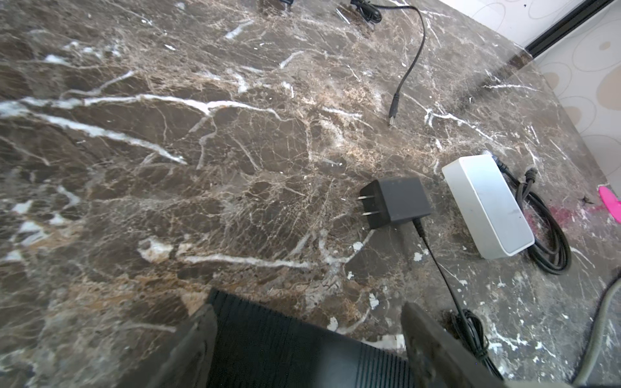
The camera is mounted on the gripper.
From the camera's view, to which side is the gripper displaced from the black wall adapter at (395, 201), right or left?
left
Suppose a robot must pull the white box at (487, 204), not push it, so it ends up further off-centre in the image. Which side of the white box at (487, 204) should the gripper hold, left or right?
right
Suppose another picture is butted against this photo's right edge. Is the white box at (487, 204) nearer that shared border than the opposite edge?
yes
